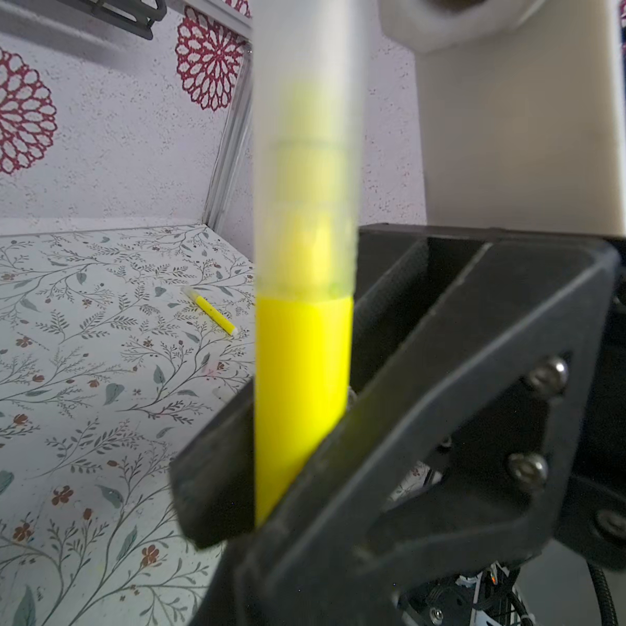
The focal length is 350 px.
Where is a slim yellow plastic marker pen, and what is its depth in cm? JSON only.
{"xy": [309, 37], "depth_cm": 4.1}
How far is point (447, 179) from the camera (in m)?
0.098
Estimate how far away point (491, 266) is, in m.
0.071
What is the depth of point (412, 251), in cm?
9.1
